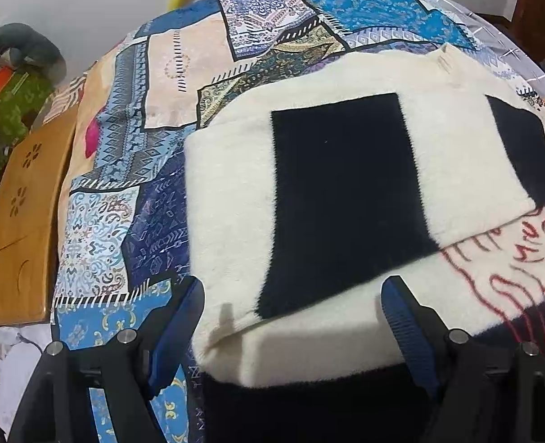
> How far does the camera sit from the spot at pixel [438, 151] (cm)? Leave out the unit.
16.7
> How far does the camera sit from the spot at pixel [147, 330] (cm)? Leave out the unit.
7.8
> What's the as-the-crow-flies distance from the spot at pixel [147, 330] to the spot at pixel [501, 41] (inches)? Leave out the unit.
27.9
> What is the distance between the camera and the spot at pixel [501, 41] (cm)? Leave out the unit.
33.4
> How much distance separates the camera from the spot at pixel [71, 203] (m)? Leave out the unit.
0.290
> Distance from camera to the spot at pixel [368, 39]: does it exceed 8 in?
Yes.
